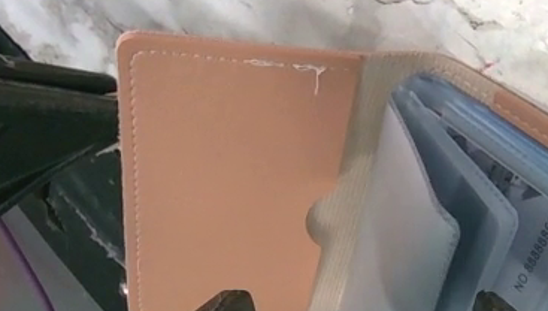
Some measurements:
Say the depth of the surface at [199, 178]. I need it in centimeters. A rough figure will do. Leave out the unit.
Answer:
18
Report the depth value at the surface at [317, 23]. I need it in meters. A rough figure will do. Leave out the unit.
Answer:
0.21
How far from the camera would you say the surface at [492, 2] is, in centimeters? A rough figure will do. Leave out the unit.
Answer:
16
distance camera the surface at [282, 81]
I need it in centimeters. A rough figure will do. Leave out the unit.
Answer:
17
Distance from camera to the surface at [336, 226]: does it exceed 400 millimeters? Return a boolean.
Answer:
false
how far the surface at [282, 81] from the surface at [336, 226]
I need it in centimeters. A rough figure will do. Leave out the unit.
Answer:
5
